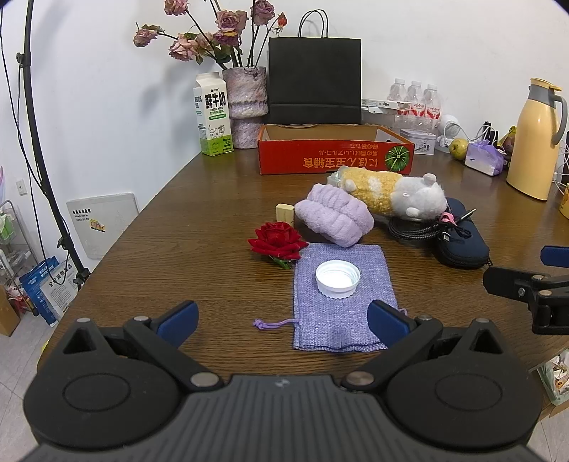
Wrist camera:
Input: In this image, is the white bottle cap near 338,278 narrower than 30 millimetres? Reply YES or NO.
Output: NO.
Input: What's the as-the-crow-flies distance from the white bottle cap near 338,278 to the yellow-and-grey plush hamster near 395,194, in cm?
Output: 13 centimetres.
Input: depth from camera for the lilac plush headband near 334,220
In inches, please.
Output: 11 inches.
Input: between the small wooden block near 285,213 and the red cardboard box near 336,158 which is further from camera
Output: The red cardboard box.
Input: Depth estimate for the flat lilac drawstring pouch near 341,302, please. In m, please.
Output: 0.23 metres.
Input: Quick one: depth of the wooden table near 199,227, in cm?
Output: 36 centimetres.
